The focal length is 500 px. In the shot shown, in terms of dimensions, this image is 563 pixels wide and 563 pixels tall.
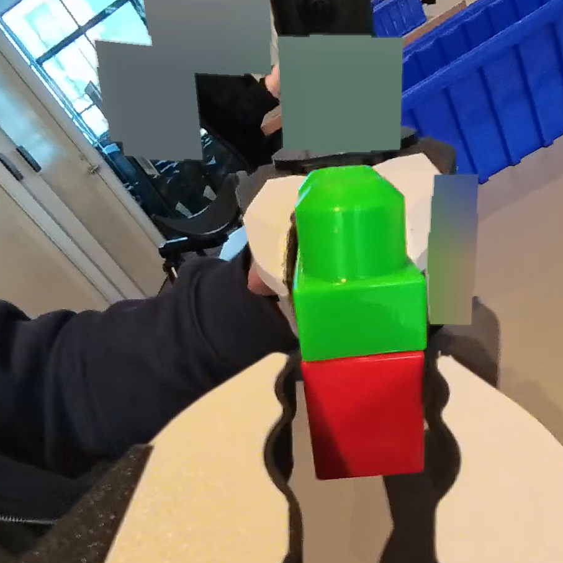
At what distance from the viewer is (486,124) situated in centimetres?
45.5

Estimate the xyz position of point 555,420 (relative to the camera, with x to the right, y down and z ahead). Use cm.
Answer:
(12.4, 6.3, 20.2)

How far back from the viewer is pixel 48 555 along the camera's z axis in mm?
71

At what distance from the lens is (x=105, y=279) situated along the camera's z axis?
11.257 ft

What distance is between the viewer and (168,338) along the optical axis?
1.290 feet

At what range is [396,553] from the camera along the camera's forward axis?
191 millimetres

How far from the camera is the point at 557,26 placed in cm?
42.3

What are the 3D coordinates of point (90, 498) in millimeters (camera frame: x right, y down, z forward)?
(-30, 36, 81)

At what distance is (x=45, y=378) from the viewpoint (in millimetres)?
420

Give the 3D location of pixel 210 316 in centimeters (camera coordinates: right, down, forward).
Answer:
(-4.8, 3.1, 38.0)

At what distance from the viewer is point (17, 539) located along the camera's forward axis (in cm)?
33.9

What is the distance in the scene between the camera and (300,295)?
120mm
